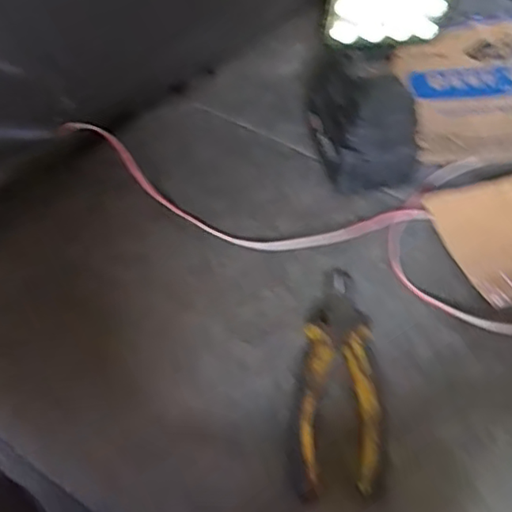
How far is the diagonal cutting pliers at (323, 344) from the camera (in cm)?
39.6
